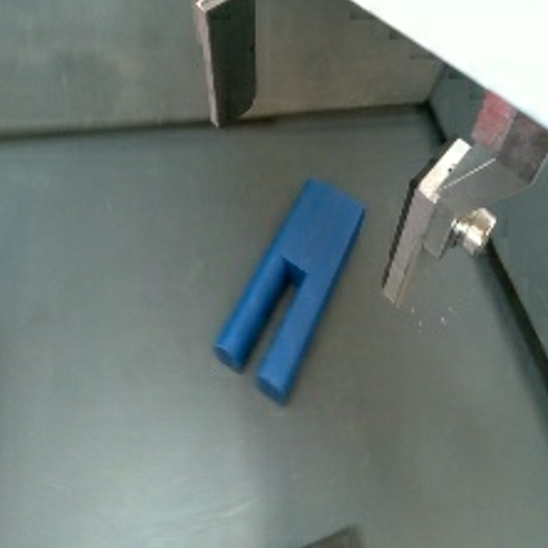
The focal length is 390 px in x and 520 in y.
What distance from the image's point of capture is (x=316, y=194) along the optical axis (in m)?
0.229

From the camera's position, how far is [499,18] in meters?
0.061

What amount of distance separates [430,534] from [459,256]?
0.398 feet

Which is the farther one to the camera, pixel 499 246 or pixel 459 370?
pixel 499 246

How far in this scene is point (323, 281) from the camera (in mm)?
203

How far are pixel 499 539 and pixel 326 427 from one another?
0.081 m

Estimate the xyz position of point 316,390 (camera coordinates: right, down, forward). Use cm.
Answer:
(2.1, 4.3, 19.3)

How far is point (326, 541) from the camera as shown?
0.137 m

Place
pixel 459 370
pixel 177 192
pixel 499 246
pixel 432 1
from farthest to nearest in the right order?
pixel 177 192 → pixel 499 246 → pixel 459 370 → pixel 432 1

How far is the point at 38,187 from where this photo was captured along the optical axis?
0.806 feet

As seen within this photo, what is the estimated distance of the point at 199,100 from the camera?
10.39 inches

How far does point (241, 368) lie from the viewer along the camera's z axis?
0.638 feet

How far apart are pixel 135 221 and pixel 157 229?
0.015 metres

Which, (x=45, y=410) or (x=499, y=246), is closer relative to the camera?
(x=45, y=410)

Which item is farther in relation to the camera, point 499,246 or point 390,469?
point 499,246

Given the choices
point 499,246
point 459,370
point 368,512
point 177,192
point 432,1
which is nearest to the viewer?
point 432,1

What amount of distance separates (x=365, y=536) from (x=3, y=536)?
149 mm

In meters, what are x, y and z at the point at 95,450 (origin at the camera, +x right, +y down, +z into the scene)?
(-0.081, 0.060, 0.178)

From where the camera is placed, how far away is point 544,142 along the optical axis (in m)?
0.085

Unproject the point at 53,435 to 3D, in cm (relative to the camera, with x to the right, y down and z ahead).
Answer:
(-10.1, 5.5, 18.0)

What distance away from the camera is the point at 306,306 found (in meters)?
0.196

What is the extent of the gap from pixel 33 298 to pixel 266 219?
13.3 cm

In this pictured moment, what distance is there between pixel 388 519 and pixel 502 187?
0.121m
